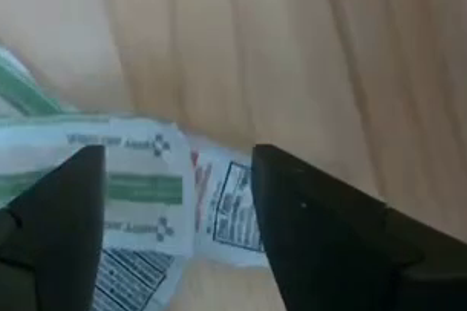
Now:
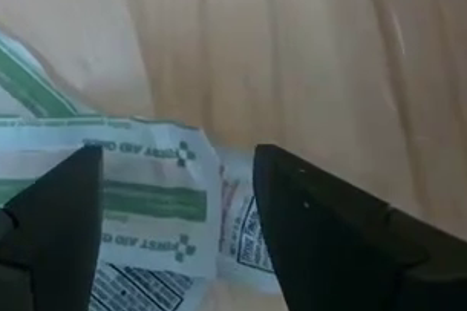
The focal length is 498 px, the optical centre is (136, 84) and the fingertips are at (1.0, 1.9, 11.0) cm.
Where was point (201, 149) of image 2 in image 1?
[175, 139]
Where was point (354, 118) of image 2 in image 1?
[315, 107]
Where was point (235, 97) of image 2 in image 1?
[203, 90]
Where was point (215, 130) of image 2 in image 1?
[186, 122]
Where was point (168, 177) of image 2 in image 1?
[146, 166]
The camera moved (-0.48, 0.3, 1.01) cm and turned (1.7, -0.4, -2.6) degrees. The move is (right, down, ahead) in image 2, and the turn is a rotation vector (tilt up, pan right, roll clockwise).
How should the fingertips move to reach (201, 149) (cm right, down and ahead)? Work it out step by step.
Match in image 1: (175, 139)
Lens distortion: small
Corrected for the turn = (175, 139) rotated by (-1.7, 0.4, 2.6) degrees = (176, 156)
Shift in x = 176 - 201 = -25 px
Pixels from centre = 176 - 136 = 40 px
Depth = (focal length × move right - pixels from centre × move ahead) / shift = (498 × (-0.48) - 40 × 1.01) / (-25) = (-239.04 - 40.4) / (-25) = -279.44 / (-25) = 11.2 cm
Right of the camera = (x - centre x) × depth / focal length = (201 - 136) × 11.2 / 498 = 1.5 cm
Down from the camera = (y - centre y) × depth / focal length = (149 - 84) × 11.2 / 498 = 1.5 cm
Offset = (right, down, depth) - fingertips = (1.5, 1.5, 11.2) - (1.0, 1.9, 11.0) = (0.5, -0.4, 0.2) cm
If I closed now, would that point be between the fingertips? yes
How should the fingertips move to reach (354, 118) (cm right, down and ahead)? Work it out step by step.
Match in image 1: (315, 107)
Lens distortion: small
Corrected for the turn = (315, 107) rotated by (-1.7, 0.4, 2.6) degrees = (318, 130)
Shift in x = 318 - 354 = -36 px
Pixels from centre = 318 - 136 = 182 px
Depth = (focal length × move right - pixels from centre × move ahead) / shift = (498 × (-0.48) - 182 × 1.01) / (-36) = (-239.04 - 183.82) / (-36) = -422.86 / (-36) = 11.7 cm
Right of the camera = (x - centre x) × depth / focal length = (354 - 136) × 11.7 / 498 = 5.1 cm
Down from the camera = (y - centre y) × depth / focal length = (118 - 84) × 11.7 / 498 = 0.8 cm
Offset = (right, down, depth) - fingertips = (5.1, 0.8, 11.7) - (1.0, 1.9, 11.0) = (4.1, -1.1, 0.7) cm
If I closed now, would that point be between the fingertips? maybe
